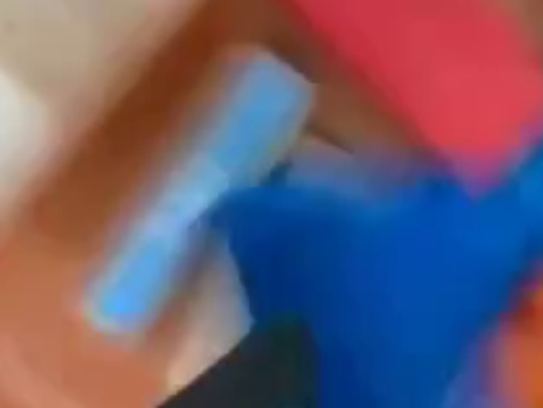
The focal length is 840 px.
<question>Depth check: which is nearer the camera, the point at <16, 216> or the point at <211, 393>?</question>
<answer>The point at <211, 393></answer>
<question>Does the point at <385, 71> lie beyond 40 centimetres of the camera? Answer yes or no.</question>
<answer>No</answer>
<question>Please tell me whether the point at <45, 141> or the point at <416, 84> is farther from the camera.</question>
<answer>The point at <45, 141></answer>
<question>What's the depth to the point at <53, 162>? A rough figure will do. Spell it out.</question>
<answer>Twenty-one centimetres</answer>
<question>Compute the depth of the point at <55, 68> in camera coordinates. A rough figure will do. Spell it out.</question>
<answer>Twenty-one centimetres</answer>
